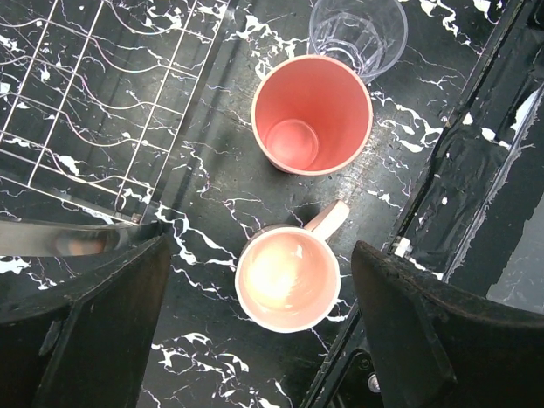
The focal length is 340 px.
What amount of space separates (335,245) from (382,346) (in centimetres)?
26.8

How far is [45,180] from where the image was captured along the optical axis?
35.8 centimetres

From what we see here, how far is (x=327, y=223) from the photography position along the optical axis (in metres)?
0.29

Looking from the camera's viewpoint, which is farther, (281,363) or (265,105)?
(281,363)

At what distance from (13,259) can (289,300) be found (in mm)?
298

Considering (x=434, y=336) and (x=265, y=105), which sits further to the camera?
(x=265, y=105)

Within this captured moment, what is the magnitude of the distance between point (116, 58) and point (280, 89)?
0.20 meters

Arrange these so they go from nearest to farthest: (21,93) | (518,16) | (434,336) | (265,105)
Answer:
(434,336) → (265,105) → (21,93) → (518,16)

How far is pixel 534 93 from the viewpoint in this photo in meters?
0.39

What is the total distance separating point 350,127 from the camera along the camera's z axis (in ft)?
0.91

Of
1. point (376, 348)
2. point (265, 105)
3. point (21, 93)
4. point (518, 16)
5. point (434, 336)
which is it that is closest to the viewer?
point (434, 336)

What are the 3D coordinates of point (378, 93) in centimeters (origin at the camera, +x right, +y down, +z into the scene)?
(11.7, -12.1, 37.8)

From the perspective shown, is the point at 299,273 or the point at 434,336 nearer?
the point at 434,336

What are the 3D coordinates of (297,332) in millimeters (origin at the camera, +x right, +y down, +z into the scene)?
(27, 139, 372)

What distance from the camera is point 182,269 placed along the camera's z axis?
0.37 meters

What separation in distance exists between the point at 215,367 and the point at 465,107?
1.307 ft

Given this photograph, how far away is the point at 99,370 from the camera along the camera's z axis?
0.09m

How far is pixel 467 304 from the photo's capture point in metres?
0.08

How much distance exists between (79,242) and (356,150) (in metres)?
0.20

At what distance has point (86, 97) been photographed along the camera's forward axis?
36.1 cm

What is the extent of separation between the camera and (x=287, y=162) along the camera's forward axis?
0.37 m

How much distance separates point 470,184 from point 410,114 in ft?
0.34

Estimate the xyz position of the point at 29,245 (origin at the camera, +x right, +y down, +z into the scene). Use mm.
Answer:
(-137, 24, 188)
